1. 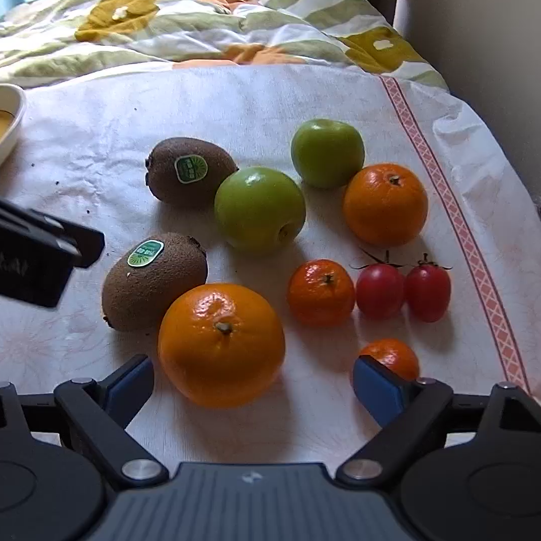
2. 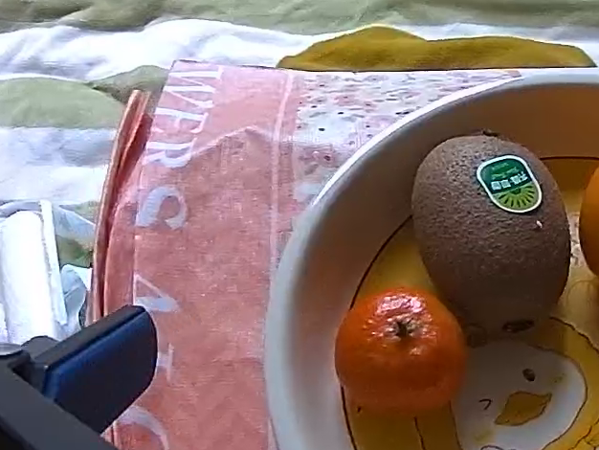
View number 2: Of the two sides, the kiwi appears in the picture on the right.
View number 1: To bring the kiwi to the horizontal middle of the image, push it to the right.
